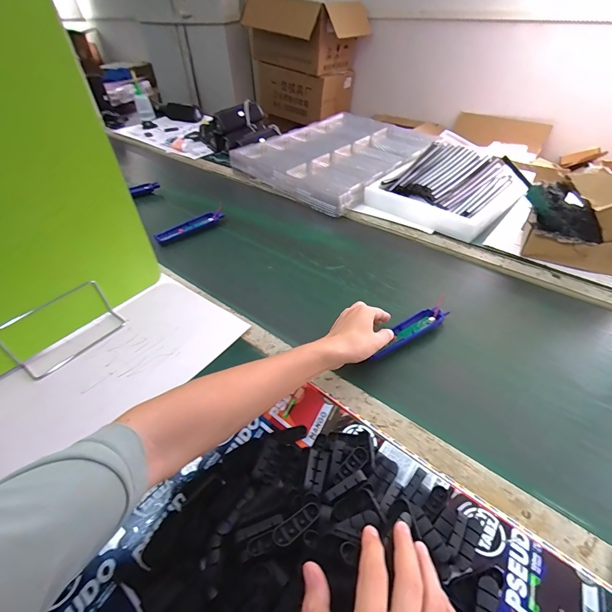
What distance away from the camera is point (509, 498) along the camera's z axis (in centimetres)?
36.2

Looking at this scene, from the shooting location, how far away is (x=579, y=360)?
1.703 ft

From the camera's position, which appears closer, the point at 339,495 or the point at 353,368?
the point at 339,495

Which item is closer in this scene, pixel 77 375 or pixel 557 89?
pixel 77 375

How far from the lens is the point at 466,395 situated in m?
0.51

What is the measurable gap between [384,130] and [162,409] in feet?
3.90

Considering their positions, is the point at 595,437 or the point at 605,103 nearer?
the point at 595,437

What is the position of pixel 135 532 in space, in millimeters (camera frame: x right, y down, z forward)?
(-175, 232, 340)

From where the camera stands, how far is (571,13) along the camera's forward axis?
1669mm

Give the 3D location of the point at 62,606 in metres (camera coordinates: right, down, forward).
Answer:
(-0.216, 0.266, 0.294)

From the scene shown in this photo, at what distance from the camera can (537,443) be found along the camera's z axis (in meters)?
0.45

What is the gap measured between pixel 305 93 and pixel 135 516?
8.260 feet

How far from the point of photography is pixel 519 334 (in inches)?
21.69

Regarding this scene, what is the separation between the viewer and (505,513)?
1.123 ft

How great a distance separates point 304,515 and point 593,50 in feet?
8.36

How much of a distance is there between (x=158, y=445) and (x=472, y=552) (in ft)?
1.01

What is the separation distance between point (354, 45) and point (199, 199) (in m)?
1.88

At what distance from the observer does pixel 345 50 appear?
2.14m

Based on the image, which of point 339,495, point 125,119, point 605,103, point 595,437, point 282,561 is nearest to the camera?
point 282,561

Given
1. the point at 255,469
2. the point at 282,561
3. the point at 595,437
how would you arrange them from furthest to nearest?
the point at 595,437 > the point at 255,469 > the point at 282,561

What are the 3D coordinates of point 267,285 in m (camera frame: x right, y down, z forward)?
(-0.079, -0.042, 0.684)

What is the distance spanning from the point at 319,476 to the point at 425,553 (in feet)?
0.36

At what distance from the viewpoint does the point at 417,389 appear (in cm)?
51.5
